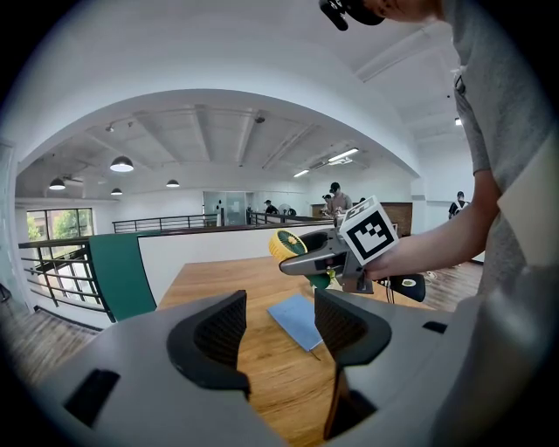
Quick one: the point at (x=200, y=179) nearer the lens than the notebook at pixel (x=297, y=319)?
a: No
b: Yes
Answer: a: No
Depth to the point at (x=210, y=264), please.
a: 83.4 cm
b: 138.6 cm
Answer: a: 83.4 cm
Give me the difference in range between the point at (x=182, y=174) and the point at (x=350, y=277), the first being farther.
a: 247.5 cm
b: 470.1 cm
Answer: b: 470.1 cm
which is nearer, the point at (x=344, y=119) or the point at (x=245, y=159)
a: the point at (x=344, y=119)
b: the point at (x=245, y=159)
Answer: a: the point at (x=344, y=119)
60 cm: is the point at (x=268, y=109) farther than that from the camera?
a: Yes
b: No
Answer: a: Yes
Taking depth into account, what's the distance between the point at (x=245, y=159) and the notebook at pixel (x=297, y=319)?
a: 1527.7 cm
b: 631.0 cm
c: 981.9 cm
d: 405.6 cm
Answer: b: 631.0 cm
